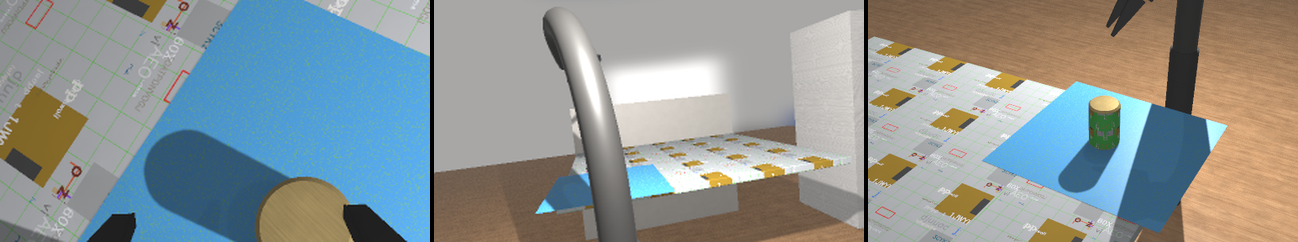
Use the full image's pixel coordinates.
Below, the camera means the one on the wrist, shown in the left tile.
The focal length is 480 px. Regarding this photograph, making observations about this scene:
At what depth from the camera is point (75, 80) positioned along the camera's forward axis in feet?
1.859

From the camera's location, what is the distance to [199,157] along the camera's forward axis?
1.636ft

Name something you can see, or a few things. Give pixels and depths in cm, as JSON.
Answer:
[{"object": "can", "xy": [304, 228], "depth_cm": 34.5}]

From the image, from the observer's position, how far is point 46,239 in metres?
0.519

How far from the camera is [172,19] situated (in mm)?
556

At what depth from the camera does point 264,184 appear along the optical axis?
47.3 centimetres

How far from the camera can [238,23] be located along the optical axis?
0.531 metres

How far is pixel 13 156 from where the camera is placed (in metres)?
0.559

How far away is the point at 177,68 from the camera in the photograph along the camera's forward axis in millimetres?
535
